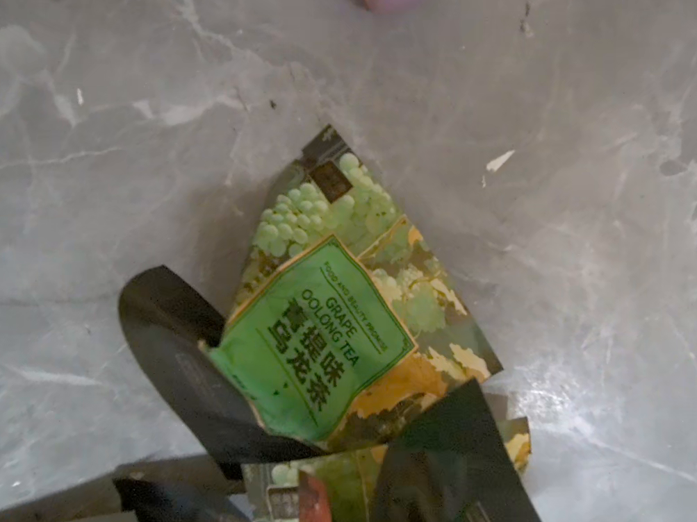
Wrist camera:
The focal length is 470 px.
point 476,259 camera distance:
0.13 meters.
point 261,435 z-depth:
0.11 meters.
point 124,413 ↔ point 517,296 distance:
0.11 meters.
